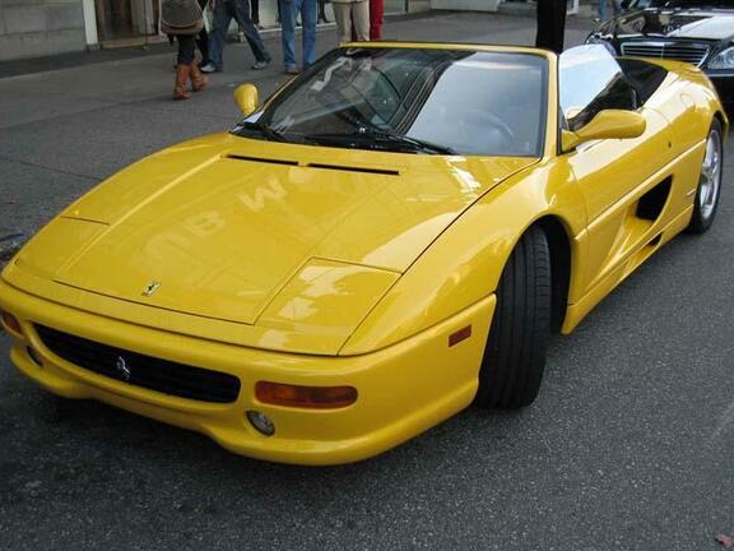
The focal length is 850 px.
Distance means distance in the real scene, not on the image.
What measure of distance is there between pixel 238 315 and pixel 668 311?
2.54 m

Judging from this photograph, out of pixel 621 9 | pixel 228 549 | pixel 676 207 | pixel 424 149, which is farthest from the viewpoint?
pixel 621 9

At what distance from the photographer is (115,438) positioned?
3.04 metres

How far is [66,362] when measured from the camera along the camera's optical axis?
2.78m

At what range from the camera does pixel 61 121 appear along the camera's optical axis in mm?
7572

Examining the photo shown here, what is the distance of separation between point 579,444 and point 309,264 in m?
1.20

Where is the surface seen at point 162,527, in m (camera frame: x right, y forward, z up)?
(-0.62, 2.58, -0.77)

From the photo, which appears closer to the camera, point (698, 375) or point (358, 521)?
point (358, 521)

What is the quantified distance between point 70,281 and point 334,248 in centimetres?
88

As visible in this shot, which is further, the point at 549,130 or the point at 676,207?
the point at 676,207

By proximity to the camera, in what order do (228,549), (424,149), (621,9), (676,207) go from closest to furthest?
1. (228,549)
2. (424,149)
3. (676,207)
4. (621,9)

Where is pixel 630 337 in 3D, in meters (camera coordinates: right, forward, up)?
(1.22, 3.92, -0.29)

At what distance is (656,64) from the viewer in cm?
528

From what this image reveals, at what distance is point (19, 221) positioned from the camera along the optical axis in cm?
497

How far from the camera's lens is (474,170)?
325 cm

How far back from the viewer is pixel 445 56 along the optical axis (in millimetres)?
4001

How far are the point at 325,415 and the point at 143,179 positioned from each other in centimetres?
154

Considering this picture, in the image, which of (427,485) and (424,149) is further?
(424,149)

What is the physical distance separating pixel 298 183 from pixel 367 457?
116 cm

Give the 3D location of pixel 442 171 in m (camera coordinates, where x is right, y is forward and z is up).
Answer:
(0.29, 3.23, 0.40)

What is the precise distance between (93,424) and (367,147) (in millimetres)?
1522

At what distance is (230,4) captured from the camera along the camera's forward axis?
10.0 m

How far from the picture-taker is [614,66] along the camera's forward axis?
180 inches
